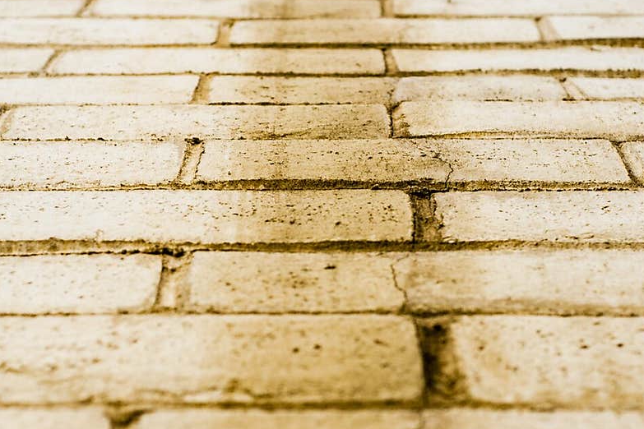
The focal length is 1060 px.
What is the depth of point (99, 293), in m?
0.455
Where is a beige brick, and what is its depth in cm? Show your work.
Pixel: (414, 162)
Edges: (201, 159), (623, 165)
Span in the image = sqrt((623 - 201)^2 + (165 - 159)^2) = 422 px
Physical span: about 21.3 cm
Depth = focal length * physical span / span in the image = 1060 * 21.3 / 422 = 53.5 cm
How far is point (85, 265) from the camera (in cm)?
47.0
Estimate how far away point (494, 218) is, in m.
0.494
